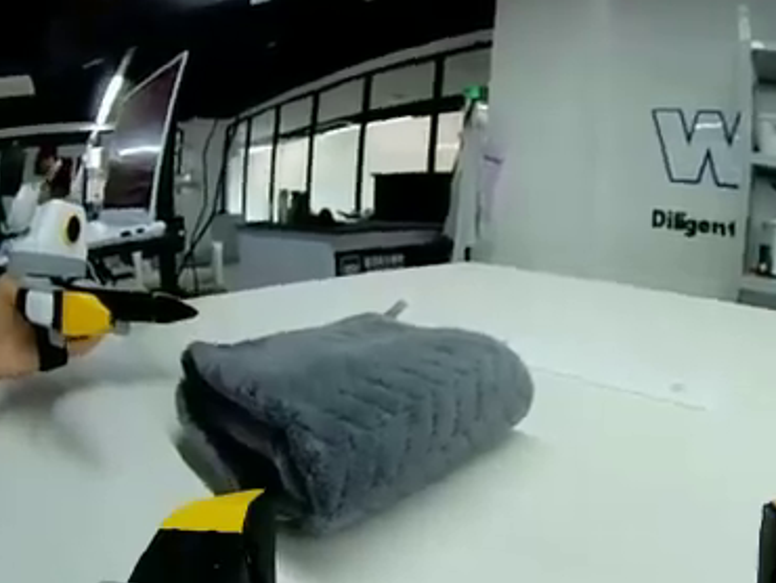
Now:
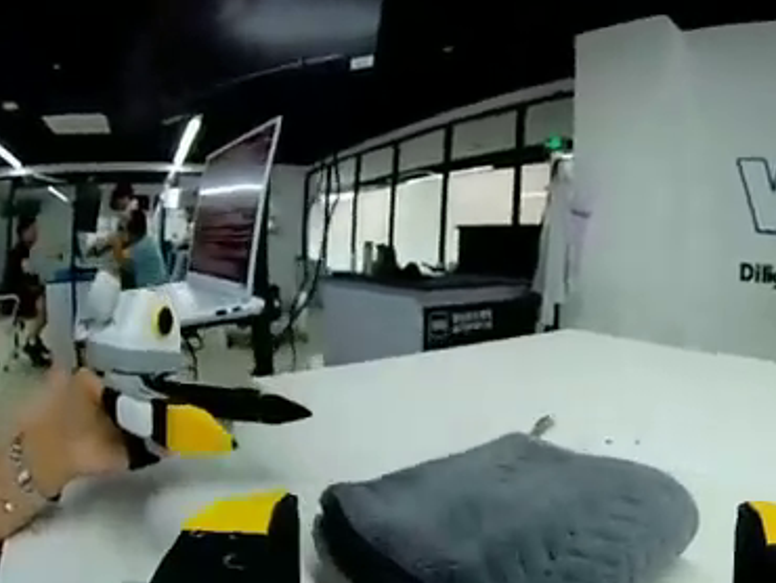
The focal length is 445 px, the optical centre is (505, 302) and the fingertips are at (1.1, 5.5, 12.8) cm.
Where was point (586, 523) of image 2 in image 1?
[395, 362]
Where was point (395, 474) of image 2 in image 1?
[248, 341]
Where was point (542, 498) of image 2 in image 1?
[365, 347]
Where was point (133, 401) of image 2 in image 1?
[39, 294]
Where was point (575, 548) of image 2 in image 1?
[378, 378]
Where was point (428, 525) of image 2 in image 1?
[254, 361]
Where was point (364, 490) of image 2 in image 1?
[215, 347]
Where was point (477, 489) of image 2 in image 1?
[312, 345]
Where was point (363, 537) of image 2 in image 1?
[202, 377]
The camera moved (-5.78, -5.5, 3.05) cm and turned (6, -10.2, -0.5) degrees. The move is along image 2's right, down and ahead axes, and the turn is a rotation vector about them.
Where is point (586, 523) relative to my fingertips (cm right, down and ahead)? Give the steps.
Same point in image 1: (395, 362)
Lens distortion: too large to triangulate
Estimated depth ≈ 20.2 cm
Right of the camera ≈ 4.1 cm
Down from the camera ≈ 11.1 cm
From the fingertips = (right, down, depth) - fingertips = (4.1, 11.1, 20.2) - (1.1, 5.5, 12.8) = (3.0, 5.6, 7.4) cm
Would the fingertips close on that exact spot? no
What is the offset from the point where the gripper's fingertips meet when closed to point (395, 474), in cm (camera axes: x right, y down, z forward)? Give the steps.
Same point in image 1: (248, 341)
Lens distortion: too large to triangulate
Estimated depth ≈ 25.8 cm
Right of the camera ≈ -6.9 cm
Down from the camera ≈ 10.8 cm
From the fingertips = (right, down, depth) - fingertips = (-6.9, 10.8, 25.8) - (1.1, 5.5, 12.8) = (-8.0, 5.3, 13.0) cm
Would the fingertips close on that exact spot? no
